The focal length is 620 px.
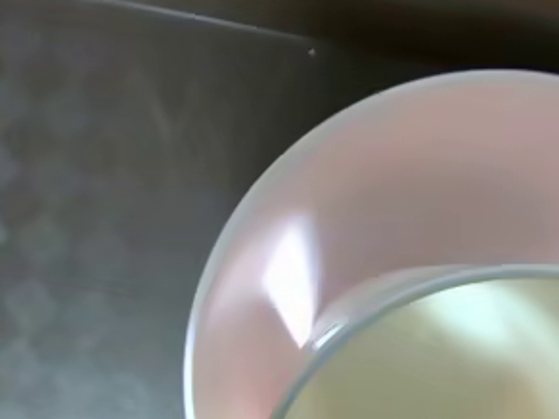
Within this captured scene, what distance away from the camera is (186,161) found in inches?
6.70

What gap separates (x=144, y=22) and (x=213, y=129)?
3.5 cm

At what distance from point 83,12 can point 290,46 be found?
5.7cm

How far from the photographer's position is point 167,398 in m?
0.168

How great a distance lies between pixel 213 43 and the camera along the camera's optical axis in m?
0.171

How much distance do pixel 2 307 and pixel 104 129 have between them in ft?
0.187

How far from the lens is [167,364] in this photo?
0.168 metres

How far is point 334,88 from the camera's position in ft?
0.563

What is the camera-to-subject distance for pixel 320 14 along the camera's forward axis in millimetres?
172

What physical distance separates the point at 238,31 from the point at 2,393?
0.120 m

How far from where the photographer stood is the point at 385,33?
17.2 cm

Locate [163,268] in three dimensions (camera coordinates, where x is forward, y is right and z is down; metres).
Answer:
(0.169, -0.032, 0.016)

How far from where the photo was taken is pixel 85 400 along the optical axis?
6.60 inches

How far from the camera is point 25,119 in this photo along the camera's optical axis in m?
0.170

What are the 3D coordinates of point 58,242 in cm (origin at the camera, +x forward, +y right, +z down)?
(16.9, -6.1, 0.9)

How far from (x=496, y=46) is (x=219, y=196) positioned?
85mm

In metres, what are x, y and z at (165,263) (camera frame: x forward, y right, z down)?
(0.169, -0.031, 0.015)

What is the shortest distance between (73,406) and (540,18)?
0.544 ft
